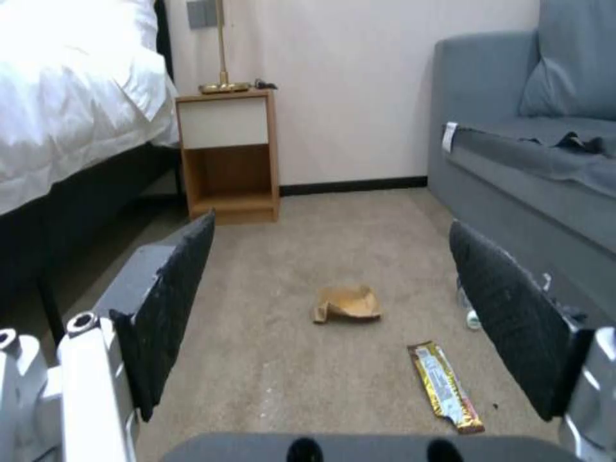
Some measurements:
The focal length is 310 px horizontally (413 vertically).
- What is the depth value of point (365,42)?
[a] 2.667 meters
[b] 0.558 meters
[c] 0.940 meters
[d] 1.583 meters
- d
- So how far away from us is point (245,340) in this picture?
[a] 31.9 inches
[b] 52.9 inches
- a
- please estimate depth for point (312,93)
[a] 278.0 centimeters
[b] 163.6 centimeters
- b
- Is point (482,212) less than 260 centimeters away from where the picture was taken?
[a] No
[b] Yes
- b
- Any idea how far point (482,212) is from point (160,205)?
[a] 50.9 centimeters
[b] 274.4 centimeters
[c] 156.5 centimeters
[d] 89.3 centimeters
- c
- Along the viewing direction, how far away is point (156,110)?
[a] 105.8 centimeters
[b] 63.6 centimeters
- a
